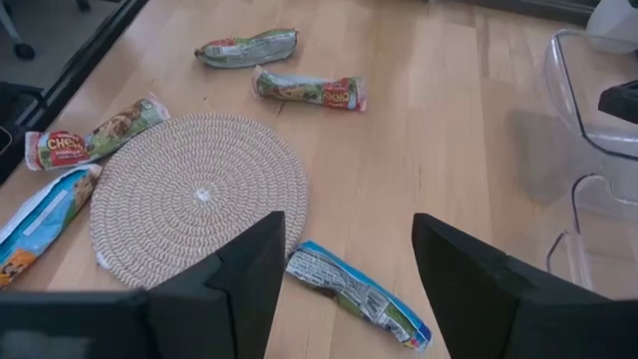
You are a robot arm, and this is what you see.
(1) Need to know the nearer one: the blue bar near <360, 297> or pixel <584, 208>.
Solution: The blue bar near <360, 297>, it seems.
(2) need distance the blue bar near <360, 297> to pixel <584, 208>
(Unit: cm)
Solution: Around 26.9 cm.
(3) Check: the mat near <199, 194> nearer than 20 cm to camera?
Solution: no
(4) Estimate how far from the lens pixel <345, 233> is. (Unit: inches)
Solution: Roughly 12.0 in from the viewpoint.
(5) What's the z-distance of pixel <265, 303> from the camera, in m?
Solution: About 0.084 m.
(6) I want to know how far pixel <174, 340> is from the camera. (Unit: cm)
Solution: It's about 4.1 cm away.
